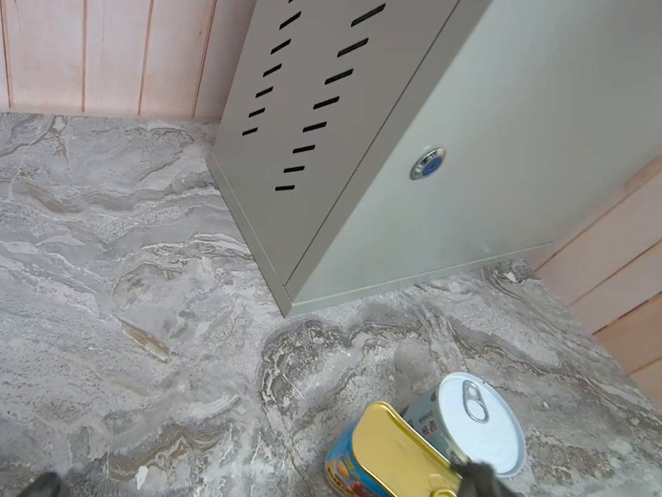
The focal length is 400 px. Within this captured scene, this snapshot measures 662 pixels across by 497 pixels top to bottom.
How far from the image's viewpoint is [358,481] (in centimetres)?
27.5

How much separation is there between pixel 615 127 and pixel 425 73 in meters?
0.305

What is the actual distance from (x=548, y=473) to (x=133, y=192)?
48.2cm

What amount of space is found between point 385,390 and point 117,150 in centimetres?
36.3

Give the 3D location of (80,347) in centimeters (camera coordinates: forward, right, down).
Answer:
(26.5, -18.6, 6.9)

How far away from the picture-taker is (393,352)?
418 millimetres

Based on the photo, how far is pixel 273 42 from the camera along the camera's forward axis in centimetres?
34.6

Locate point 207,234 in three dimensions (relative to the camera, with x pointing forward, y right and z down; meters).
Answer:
(0.395, -0.130, -0.013)

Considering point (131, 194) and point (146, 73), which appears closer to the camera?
point (131, 194)

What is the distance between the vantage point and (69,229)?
320 mm

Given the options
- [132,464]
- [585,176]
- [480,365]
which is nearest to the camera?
[132,464]

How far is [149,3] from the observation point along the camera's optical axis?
0.425 metres

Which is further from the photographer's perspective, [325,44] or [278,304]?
[278,304]

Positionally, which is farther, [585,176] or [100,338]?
[585,176]

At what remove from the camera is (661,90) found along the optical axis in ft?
1.444

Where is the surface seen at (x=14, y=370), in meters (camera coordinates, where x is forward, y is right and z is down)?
(0.233, -0.215, 0.078)

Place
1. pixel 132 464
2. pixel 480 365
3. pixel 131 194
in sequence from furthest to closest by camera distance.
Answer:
1. pixel 480 365
2. pixel 131 194
3. pixel 132 464

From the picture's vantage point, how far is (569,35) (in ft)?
0.909

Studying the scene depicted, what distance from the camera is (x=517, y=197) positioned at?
18.14 inches

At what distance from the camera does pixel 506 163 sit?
376 mm

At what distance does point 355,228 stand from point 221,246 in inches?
5.95

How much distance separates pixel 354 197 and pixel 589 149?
0.297m

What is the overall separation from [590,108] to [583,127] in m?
0.027
